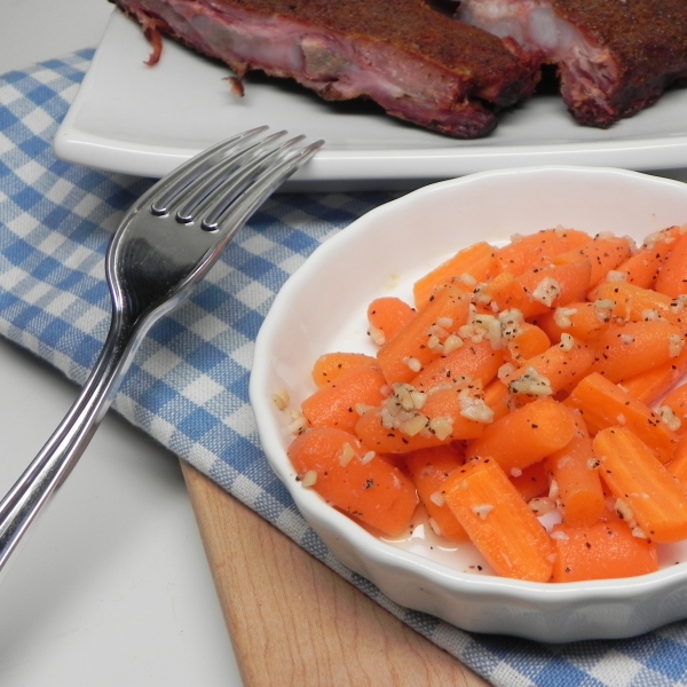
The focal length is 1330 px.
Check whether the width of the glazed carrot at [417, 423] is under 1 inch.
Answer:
yes
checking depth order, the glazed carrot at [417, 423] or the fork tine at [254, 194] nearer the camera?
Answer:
the glazed carrot
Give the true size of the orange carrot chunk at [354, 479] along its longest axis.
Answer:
1.3 inches
